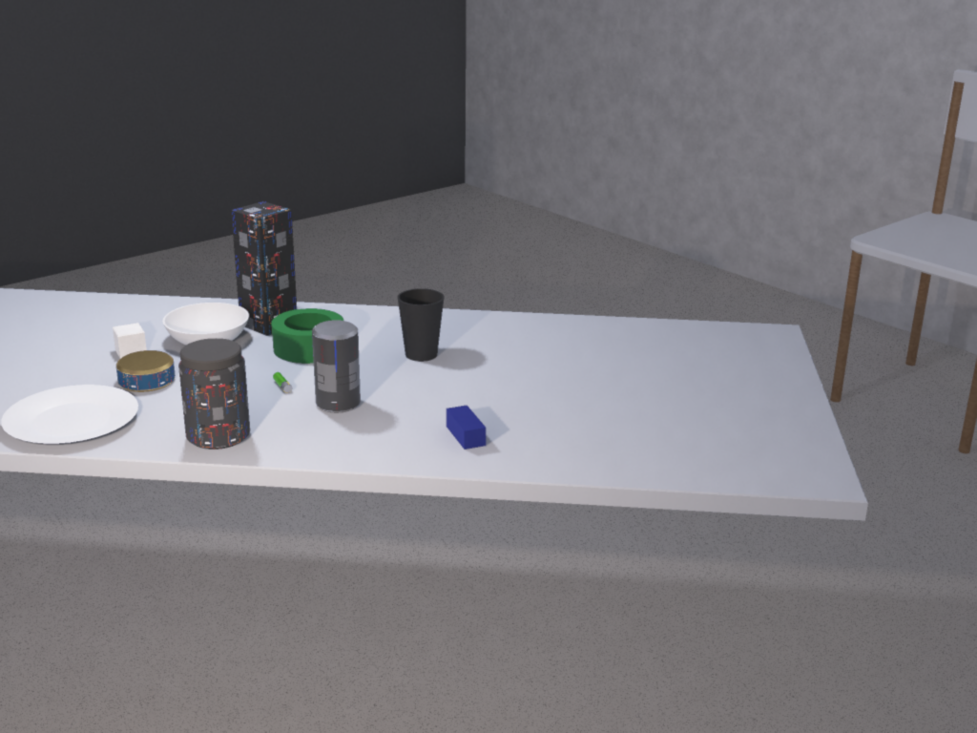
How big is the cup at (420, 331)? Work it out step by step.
True size ~ 11.9 cm
Opposite edges: (420, 288), (420, 361)
Size in the image = 361 - 288 = 73 px
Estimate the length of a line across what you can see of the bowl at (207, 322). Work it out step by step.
True size ~ 13.4 cm
Opposite edges: (164, 326), (247, 319)
Size in the image = sqrt((247 - 164)**2 + (326 - 319)**2) = 83 px
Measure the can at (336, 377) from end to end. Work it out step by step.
True size ~ 13.3 cm
Opposite edges: (334, 320), (338, 412)
Size in the image = sqrt((338 - 334)**2 + (412 - 320)**2) = 92 px
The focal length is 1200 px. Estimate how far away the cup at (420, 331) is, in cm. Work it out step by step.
Depth = focal length * true size / size in the image = 1200 * 11.9 / 73 = 195.6 cm
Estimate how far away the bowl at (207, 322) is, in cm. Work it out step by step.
Depth = focal length * true size / size in the image = 1200 * 13.4 / 83 = 193.7 cm
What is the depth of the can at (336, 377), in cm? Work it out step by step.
Depth = focal length * true size / size in the image = 1200 * 13.3 / 92 = 173.5 cm
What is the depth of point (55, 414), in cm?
171.9
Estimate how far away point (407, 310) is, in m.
1.875
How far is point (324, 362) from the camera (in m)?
1.710
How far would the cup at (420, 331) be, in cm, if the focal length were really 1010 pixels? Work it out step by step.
Depth = focal length * true size / size in the image = 1010 * 11.9 / 73 = 164.6 cm
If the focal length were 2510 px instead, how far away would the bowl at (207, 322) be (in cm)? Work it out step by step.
Depth = focal length * true size / size in the image = 2510 * 13.4 / 83 = 405.2 cm
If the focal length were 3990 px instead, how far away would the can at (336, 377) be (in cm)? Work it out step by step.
Depth = focal length * true size / size in the image = 3990 * 13.3 / 92 = 576.8 cm
